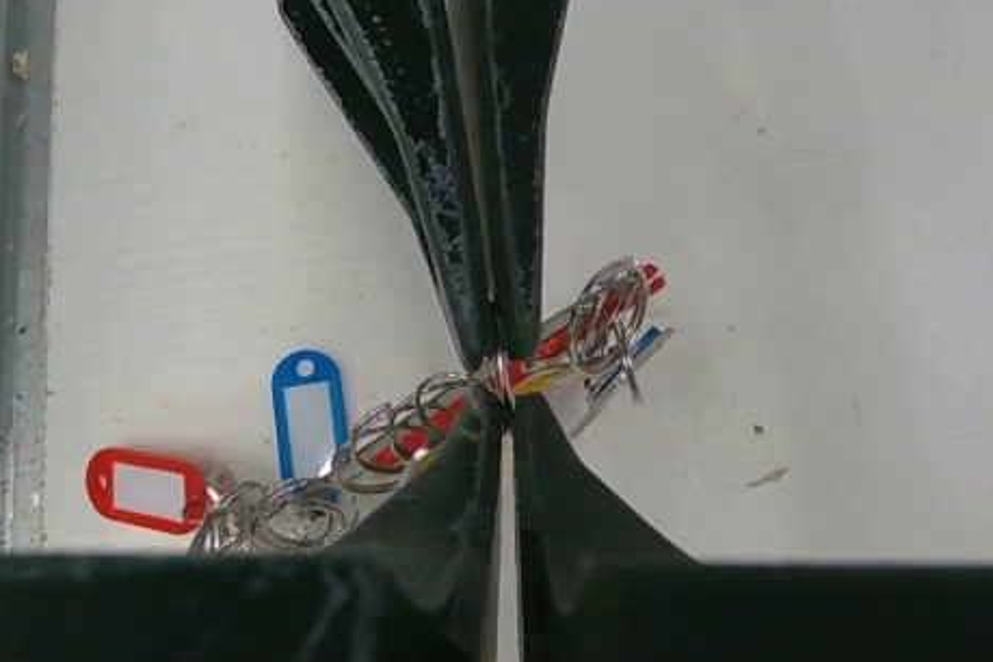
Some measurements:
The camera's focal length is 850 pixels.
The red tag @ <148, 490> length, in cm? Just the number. 3.9
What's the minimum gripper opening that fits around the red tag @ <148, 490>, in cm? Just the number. 2.2
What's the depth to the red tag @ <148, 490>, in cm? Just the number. 26.1
